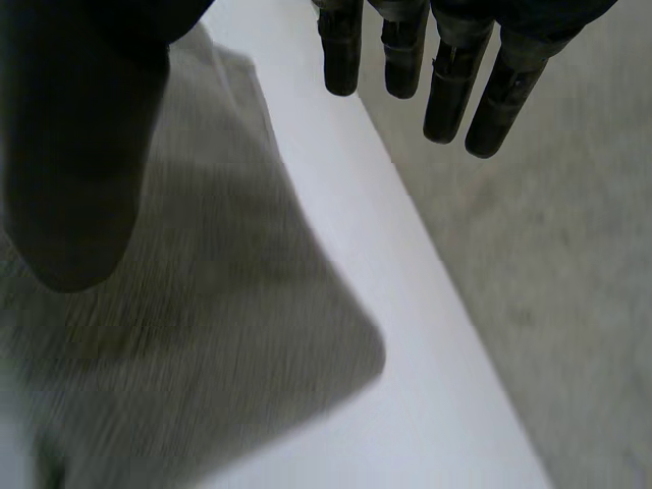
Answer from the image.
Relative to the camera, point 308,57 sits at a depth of 63 cm.
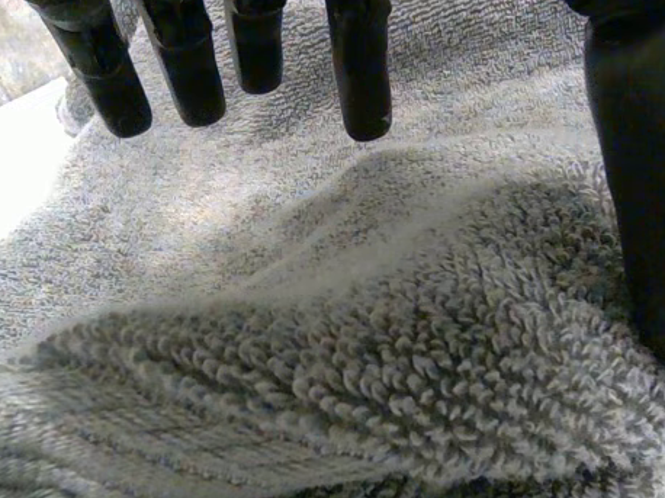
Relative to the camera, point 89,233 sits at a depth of 23 cm.
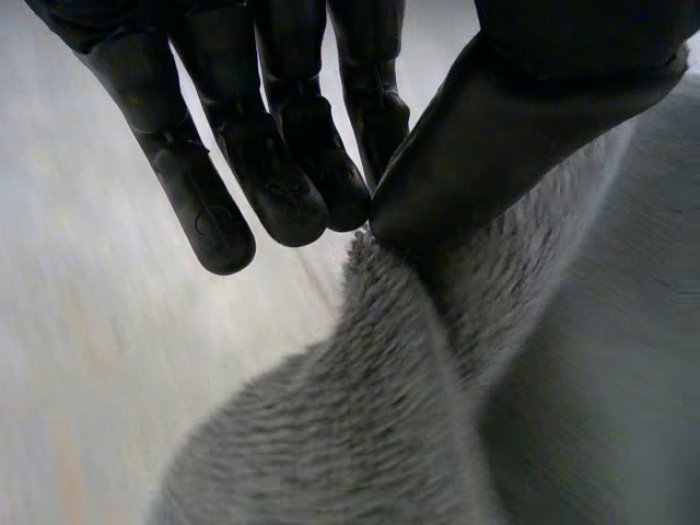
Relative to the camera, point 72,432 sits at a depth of 46 cm.
